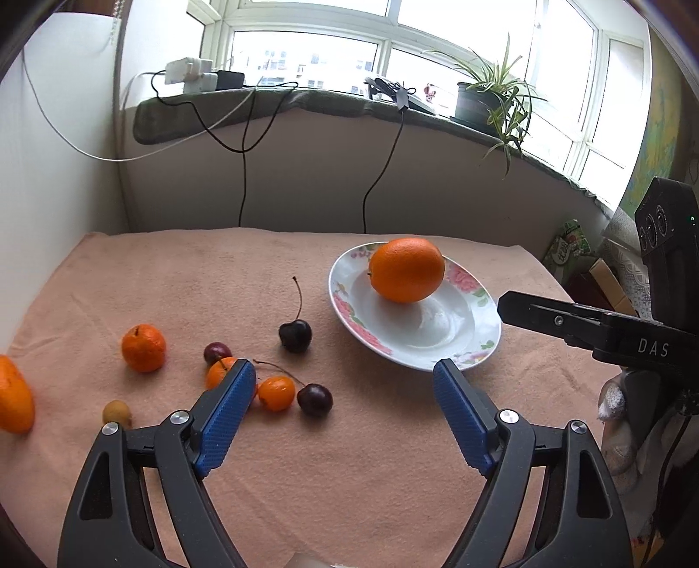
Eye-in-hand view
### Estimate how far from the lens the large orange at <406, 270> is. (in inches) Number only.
10

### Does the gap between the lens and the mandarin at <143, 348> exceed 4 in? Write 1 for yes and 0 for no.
1

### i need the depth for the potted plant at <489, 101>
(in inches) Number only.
16

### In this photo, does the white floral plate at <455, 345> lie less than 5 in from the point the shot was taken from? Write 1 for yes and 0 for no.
0

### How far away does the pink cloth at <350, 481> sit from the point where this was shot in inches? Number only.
6

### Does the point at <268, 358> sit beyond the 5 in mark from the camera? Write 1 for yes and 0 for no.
1

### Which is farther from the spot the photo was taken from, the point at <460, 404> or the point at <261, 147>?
point at <261, 147>

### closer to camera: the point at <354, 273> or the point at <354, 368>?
point at <354, 368>

